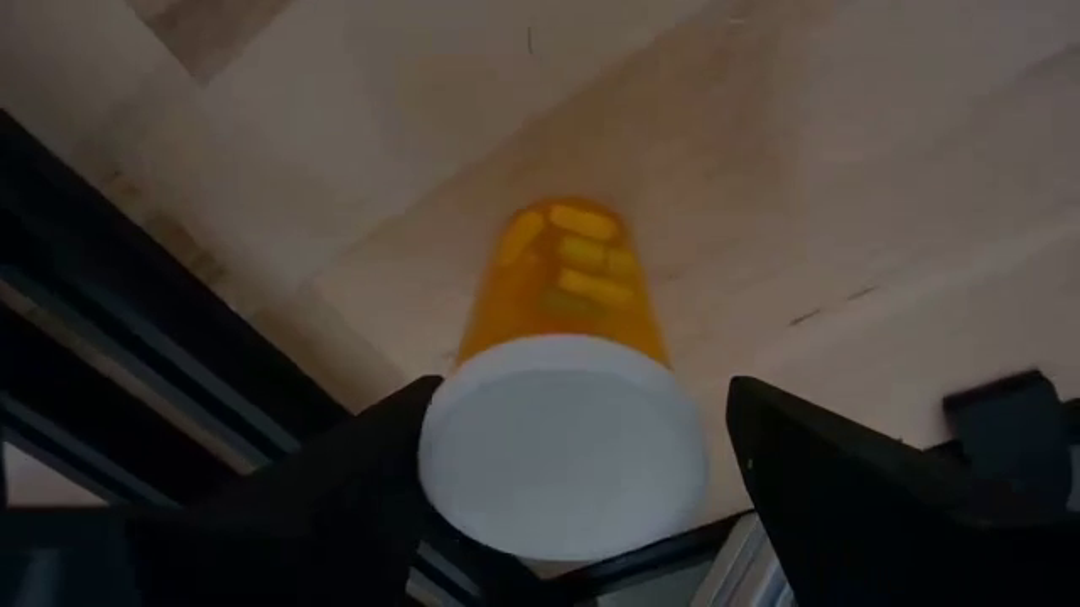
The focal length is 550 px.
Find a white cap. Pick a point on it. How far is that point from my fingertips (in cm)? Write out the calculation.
Where the fingertips would meet: pixel (594, 404), depth ≈ 11.0 cm
White cap: pixel (564, 462), depth ≈ 8.4 cm
Ahead = object depth - fingertip depth = 8.4 - 11.0 = -2.6 cm
Right of the fingertips ≈ -0.7 cm
Down from the fingertips ≈ 0.5 cm
Distance = √(ahead² + right² + down²) = √((-2.6)² + (-0.7)² + 0.5²) = 2.7 cm
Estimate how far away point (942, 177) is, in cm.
12.3
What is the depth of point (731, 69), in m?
0.112
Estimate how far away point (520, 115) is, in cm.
11.9
